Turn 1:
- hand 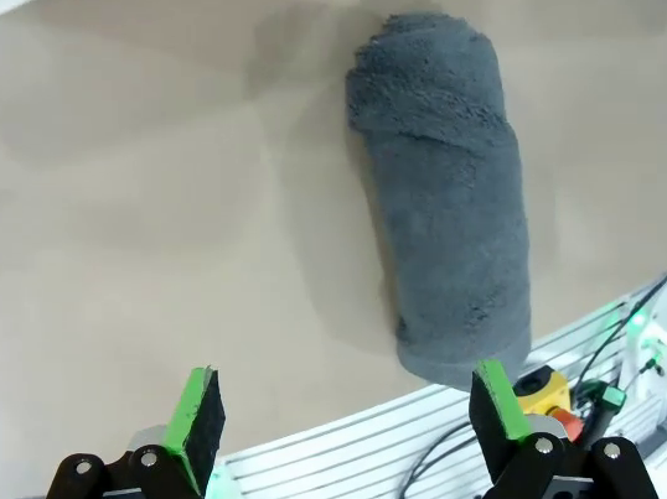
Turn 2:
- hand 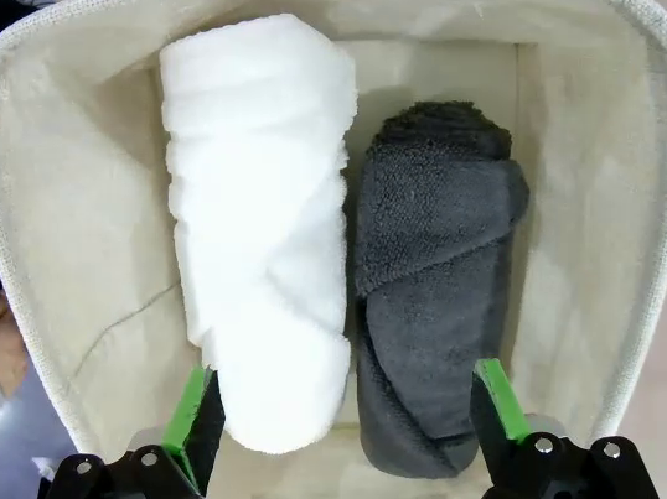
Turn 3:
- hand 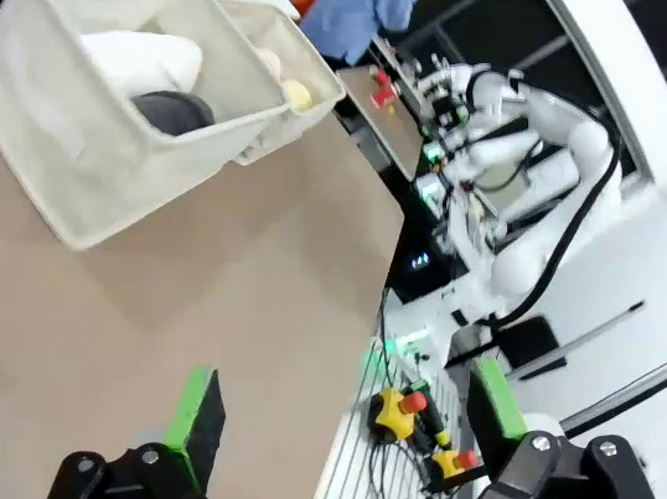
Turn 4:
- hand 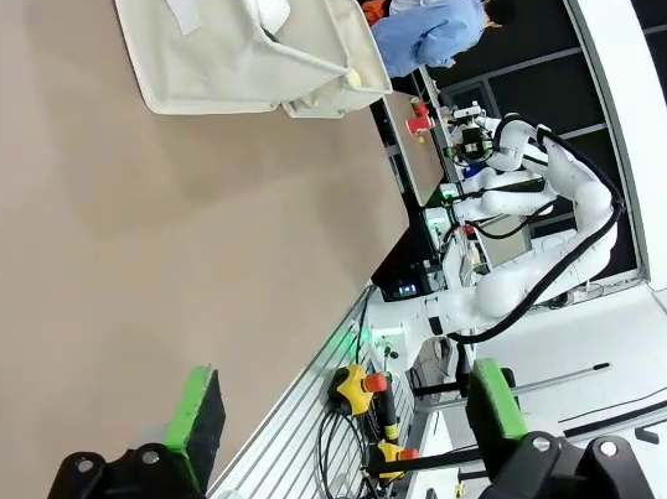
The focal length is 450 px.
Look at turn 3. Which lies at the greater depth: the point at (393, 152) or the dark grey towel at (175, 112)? point at (393, 152)
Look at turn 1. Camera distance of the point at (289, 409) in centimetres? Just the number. 29.3
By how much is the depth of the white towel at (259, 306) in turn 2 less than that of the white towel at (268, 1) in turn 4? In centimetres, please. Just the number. 34.7
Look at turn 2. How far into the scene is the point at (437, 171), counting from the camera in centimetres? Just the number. 18.3
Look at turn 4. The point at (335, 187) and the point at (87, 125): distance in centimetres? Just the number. 51.0
